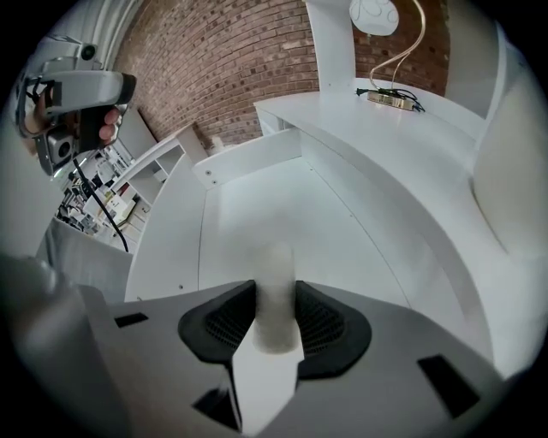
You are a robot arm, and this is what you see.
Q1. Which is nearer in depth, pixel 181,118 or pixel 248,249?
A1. pixel 248,249

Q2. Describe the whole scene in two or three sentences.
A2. A gripper with black ridged pads holds a blurry pale object over an open, empty white drawer. A white surface beside it holds a gold-coloured stand with a dark cord, and a brick wall rises behind. At the left, a hand holds a grey and black device, with cluttered white furniture in the background.

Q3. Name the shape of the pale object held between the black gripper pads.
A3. Roughly cylindrical

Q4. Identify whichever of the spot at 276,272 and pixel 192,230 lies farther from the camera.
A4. pixel 192,230

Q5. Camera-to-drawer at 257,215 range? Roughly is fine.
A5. 24 cm

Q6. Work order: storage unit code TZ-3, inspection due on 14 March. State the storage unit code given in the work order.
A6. TZ-3

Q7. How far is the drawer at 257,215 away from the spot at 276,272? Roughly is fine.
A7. 15 cm

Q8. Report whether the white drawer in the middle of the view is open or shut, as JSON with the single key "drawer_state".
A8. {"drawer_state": "open"}

